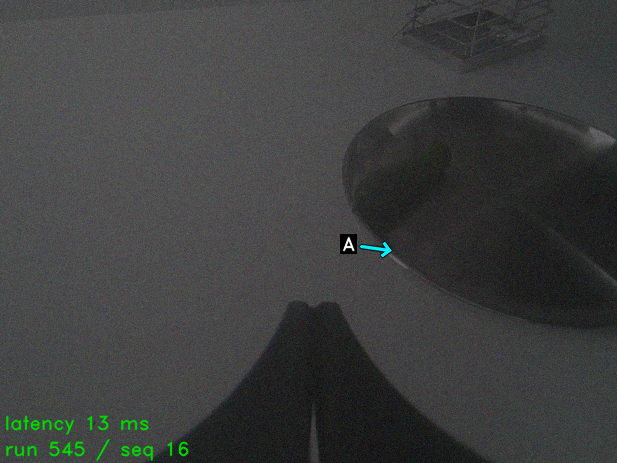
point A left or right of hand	Right.
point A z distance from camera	12.6 inches.
